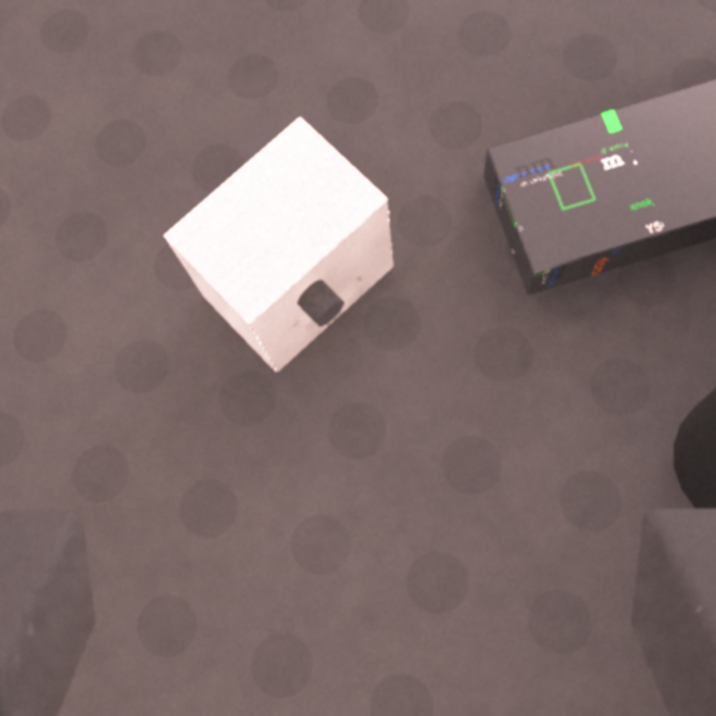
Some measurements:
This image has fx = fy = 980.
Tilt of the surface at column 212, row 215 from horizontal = 0 degrees
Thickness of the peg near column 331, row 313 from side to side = 0.6 inches
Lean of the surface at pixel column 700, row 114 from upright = 90 degrees
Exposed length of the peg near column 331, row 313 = 0.5 inches
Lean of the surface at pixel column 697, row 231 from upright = 0 degrees
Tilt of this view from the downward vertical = 17 degrees
